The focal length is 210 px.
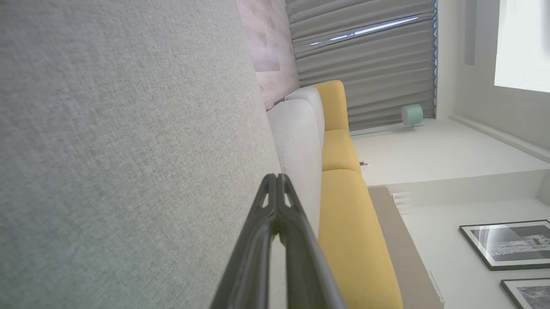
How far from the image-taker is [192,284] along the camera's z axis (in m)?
0.157

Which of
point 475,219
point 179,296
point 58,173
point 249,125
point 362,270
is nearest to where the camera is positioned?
point 58,173

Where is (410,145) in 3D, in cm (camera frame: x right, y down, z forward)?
(166.9, -21.9, 254.1)

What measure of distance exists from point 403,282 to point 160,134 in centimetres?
133.6

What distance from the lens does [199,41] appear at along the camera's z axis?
203 millimetres

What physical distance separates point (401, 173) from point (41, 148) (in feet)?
7.658

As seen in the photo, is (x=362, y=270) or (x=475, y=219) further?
(x=475, y=219)

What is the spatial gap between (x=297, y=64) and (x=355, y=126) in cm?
141.9

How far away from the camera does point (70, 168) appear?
0.313 ft

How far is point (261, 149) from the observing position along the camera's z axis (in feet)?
1.067

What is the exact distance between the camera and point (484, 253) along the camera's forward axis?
4.276 ft

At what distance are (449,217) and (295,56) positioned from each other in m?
2.929

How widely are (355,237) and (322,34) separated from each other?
3162 millimetres

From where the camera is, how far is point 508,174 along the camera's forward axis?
1.628 metres

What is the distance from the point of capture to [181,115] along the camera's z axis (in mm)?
165

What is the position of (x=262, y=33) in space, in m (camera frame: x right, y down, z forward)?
(-0.102, -1.093, 1.742)

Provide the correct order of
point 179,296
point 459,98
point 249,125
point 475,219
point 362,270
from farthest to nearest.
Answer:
1. point 459,98
2. point 475,219
3. point 362,270
4. point 249,125
5. point 179,296

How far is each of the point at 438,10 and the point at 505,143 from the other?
76.64 inches

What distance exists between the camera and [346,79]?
3306 millimetres

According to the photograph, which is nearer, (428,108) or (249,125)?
(249,125)

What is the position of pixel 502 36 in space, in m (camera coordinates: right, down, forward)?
(2.419, -1.354, 2.056)

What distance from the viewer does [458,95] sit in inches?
116.12

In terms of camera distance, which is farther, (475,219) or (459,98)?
(459,98)
